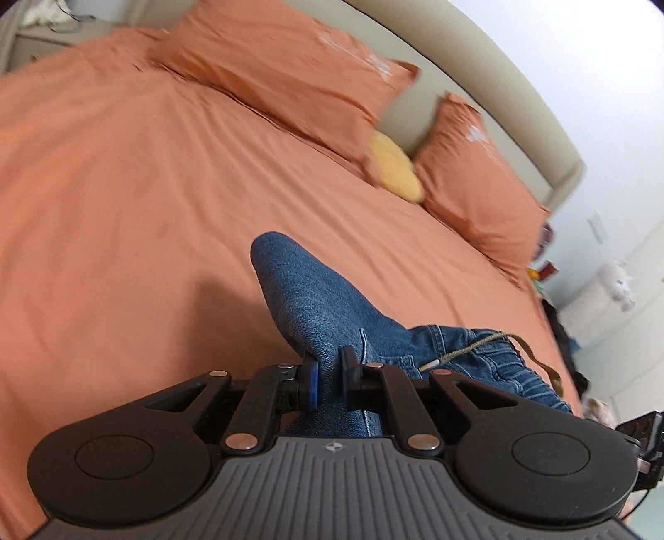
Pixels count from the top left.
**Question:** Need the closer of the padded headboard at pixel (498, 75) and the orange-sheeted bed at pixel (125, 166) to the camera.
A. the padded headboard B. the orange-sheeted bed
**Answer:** B

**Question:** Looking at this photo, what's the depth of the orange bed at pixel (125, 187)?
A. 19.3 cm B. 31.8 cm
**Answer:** B

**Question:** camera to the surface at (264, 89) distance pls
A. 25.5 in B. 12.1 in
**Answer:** A

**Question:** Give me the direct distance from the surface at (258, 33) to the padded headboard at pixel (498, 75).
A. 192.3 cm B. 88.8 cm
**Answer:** B

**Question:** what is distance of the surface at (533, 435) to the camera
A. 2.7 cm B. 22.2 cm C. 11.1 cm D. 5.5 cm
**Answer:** D

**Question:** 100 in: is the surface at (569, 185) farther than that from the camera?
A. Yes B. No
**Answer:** B

